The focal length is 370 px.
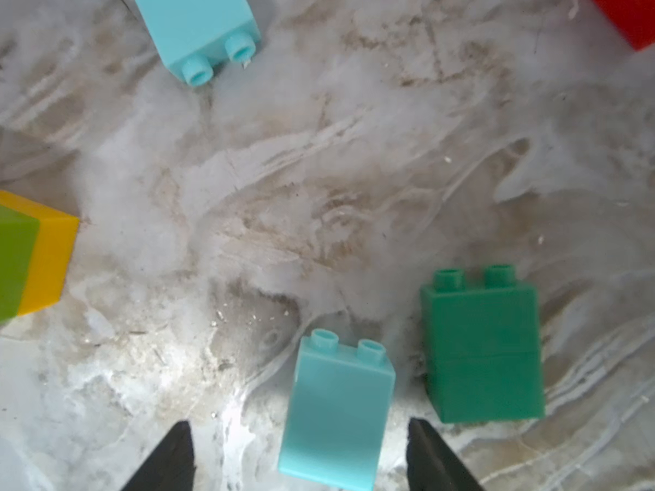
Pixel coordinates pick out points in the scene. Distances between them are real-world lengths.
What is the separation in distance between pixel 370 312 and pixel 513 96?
0.083m

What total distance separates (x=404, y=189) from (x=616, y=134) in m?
0.071

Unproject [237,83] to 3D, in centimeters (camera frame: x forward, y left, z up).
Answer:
(12.5, 3.2, 5.3)

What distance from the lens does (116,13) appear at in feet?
0.403

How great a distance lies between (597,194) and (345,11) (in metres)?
0.102

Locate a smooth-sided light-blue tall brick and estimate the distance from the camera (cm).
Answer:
[333, 411], 11.9 cm

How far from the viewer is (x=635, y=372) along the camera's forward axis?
0.443 ft

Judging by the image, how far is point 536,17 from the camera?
0.407ft

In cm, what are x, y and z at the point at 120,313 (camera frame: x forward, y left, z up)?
(13.2, 7.7, -2.3)

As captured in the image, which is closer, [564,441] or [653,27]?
[653,27]

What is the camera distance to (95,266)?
0.429 ft

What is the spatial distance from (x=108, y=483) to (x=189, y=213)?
0.102 meters

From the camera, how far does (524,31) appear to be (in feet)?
0.408

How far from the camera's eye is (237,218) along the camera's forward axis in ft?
0.424

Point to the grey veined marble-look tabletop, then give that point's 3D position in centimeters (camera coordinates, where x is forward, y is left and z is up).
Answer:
(183,177), at (12.8, 5.2, 2.3)

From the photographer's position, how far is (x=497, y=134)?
0.418 ft

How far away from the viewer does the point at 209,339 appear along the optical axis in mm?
133
